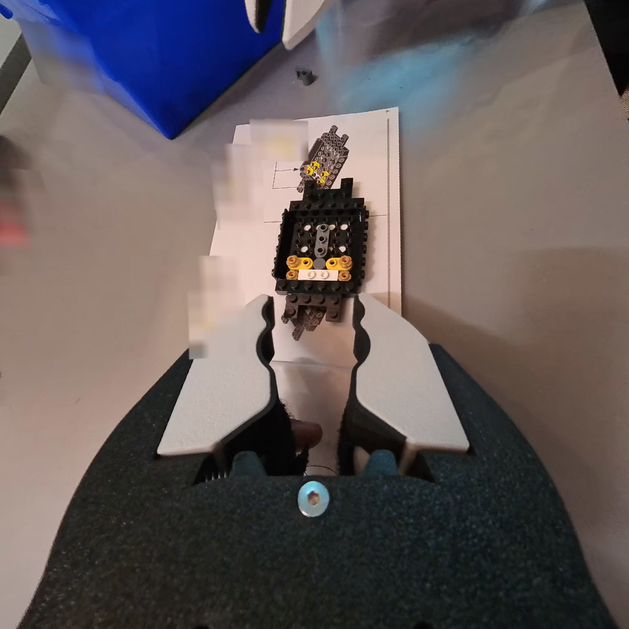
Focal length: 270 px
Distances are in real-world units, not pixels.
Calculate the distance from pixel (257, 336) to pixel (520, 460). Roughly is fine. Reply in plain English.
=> Estimated: 0.08m.
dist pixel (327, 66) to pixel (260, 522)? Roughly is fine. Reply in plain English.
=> Looks like 0.31m.
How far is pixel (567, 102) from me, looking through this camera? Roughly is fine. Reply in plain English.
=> Pixel (567, 102) sits about 0.17m away.
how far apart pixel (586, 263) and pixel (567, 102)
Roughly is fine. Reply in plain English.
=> About 0.12m apart.
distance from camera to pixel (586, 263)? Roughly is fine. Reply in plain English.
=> About 0.14m from the camera.
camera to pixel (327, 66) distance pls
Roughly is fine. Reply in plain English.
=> Depth: 0.23m.
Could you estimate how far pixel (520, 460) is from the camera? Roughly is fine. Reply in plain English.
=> 0.06m.
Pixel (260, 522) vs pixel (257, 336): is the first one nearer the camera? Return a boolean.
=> True
